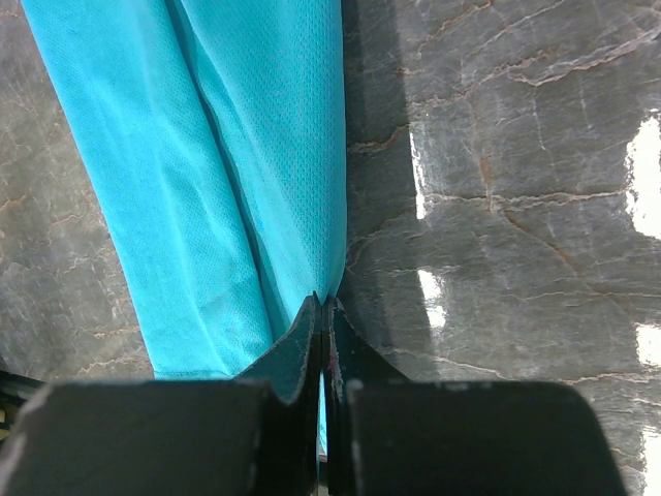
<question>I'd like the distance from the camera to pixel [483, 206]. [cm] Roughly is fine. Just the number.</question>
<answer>15</answer>
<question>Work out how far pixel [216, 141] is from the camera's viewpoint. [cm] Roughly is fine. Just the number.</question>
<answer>19</answer>
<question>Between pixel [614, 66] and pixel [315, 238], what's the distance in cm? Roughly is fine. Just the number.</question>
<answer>10</answer>
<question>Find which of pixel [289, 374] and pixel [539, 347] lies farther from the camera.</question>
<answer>pixel [539, 347]</answer>
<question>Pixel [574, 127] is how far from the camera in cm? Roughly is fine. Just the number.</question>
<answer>13</answer>
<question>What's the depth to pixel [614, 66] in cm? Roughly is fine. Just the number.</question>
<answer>12</answer>
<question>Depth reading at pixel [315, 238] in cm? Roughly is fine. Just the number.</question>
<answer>14</answer>
